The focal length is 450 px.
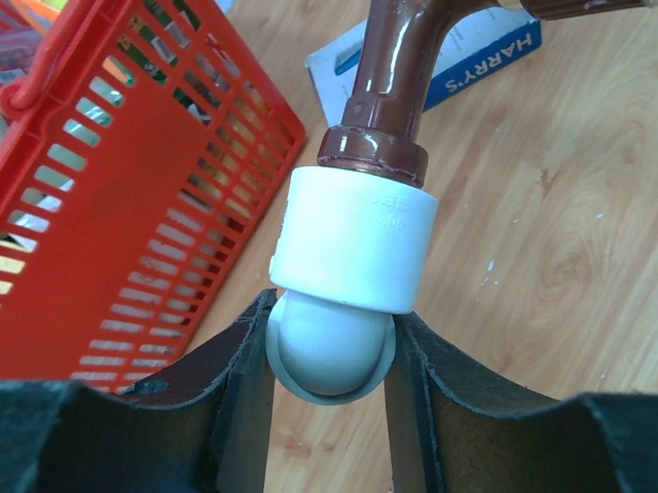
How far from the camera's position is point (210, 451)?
62mm

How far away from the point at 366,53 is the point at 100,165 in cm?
25.2

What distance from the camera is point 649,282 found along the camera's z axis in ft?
0.886

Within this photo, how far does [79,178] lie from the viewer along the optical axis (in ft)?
0.956

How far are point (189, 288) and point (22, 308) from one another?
14.0 centimetres

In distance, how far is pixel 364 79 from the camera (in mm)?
105

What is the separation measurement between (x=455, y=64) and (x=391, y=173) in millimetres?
302

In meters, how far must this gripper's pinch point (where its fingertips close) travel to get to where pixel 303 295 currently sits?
0.049

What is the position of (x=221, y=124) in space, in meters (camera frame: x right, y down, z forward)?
(-0.087, -0.099, 0.361)

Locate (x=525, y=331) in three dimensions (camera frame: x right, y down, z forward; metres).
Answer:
(0.133, 0.058, 0.297)

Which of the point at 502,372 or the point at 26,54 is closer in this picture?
the point at 502,372

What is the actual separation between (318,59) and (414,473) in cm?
42.8

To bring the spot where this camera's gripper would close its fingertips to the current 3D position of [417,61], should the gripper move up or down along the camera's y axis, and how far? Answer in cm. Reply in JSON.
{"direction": "up", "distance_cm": 6.3}

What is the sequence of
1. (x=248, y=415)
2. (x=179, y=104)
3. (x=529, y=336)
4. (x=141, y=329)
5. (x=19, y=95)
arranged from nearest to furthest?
(x=248, y=415) → (x=19, y=95) → (x=529, y=336) → (x=179, y=104) → (x=141, y=329)

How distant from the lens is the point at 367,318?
0.100 meters

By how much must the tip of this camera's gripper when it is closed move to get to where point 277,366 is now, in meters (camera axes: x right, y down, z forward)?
(-0.014, 0.010, -0.041)

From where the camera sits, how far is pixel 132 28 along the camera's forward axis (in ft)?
0.916

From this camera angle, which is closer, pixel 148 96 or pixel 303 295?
pixel 303 295

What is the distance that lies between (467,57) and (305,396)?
13.09 inches

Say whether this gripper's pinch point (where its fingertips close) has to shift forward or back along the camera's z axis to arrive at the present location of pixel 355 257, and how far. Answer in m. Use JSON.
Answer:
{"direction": "back", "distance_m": 0.054}

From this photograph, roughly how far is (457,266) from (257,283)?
0.193 meters

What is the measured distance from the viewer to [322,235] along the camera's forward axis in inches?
3.82

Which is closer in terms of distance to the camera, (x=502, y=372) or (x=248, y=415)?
(x=248, y=415)

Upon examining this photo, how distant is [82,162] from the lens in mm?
297

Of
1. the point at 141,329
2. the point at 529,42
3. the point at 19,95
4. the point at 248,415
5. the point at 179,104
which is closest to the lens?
the point at 248,415

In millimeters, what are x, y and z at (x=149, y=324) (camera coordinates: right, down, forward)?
(-158, 69, 392)

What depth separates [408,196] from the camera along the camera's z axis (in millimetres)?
98
